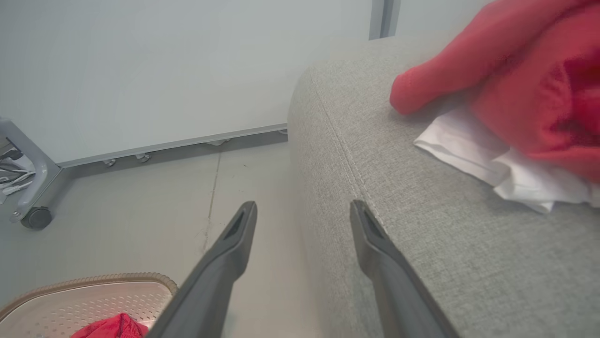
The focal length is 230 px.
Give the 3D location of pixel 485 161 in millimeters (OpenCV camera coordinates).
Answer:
(105, -15, 128)

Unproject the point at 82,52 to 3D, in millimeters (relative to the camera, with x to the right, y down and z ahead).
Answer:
(-483, -301, 489)

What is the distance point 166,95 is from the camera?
59.1 cm

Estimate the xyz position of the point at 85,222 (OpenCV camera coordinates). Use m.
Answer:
(-0.588, 0.094, 0.614)

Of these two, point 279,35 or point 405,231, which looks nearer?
point 405,231

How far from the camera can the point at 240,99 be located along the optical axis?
0.63 metres

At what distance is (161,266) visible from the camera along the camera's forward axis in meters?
0.51

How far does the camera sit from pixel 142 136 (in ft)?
2.16

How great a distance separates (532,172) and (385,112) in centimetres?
11.1

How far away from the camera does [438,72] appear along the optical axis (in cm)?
13.7

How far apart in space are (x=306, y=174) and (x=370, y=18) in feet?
1.73

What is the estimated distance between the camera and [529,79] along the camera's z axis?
0.09 metres

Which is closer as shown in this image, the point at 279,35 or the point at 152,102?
the point at 279,35

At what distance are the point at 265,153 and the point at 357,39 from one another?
40.9 centimetres

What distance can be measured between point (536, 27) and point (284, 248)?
48.8 cm

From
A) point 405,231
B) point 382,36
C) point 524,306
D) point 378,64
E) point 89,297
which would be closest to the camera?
point 524,306

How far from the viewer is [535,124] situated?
9.2 cm

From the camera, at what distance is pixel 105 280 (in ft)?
1.07

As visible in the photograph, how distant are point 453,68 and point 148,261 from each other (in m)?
0.63

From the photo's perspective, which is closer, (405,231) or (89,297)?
(405,231)

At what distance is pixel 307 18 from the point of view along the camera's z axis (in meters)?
0.53

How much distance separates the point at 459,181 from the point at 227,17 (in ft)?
1.90

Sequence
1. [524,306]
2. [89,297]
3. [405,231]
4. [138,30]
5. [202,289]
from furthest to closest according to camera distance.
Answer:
1. [138,30]
2. [89,297]
3. [405,231]
4. [524,306]
5. [202,289]
